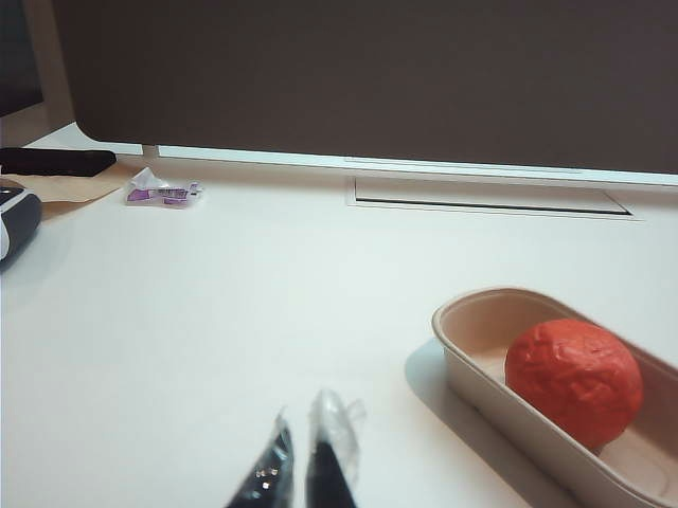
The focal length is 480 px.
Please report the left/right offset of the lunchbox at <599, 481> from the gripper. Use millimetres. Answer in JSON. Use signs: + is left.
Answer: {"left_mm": -129}
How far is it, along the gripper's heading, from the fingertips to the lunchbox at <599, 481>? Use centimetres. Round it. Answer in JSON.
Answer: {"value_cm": 9}
